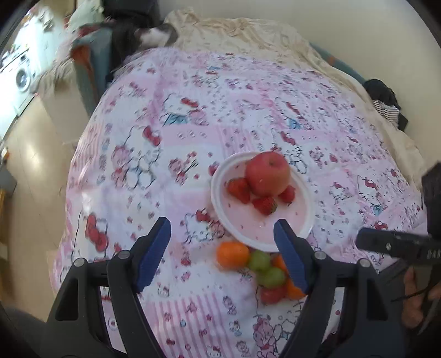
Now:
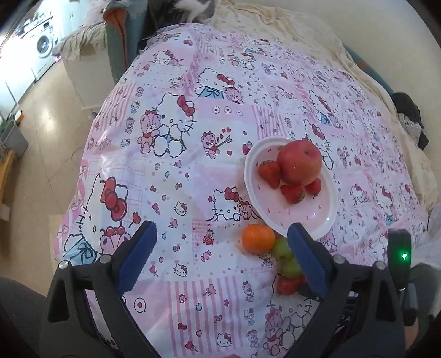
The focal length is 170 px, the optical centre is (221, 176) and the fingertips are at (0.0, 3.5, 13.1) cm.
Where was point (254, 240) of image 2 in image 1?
[229, 257]
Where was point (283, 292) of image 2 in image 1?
[267, 302]
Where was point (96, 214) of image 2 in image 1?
[83, 247]
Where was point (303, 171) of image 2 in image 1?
[270, 183]
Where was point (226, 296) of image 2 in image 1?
[208, 311]
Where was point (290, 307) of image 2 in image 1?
[279, 315]
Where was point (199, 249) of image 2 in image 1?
[178, 271]
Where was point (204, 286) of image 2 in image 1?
[186, 304]
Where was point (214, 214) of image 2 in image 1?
[188, 237]
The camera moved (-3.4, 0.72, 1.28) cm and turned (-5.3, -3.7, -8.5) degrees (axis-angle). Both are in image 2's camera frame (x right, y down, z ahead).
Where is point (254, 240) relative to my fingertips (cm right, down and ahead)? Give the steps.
Match in image 1: (229, 257)
Lens distortion: too large to triangulate
Depth by eye ≈ 19.7 cm
Right of the camera ≈ 4.1 cm
Down from the camera ≈ 8.0 cm
From the fingertips = (right, down, depth) − fingertips = (4.1, 8.0, 19.7) − (0.0, 3.5, 13.1) = (4.1, 4.5, 6.6) cm
Is that point where the fingertips would close? no
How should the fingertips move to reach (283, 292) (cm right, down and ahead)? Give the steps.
Match in image 1: (267, 302)
Lens distortion: too large to triangulate
Depth by eye ≈ 18.0 cm
Right of the camera ≈ 8.4 cm
Down from the camera ≈ 15.7 cm
From the fingertips = (right, down, depth) − fingertips = (8.4, 15.7, 18.0) − (0.0, 3.5, 13.1) = (8.4, 12.2, 4.9) cm
Is that point where the fingertips would close? no
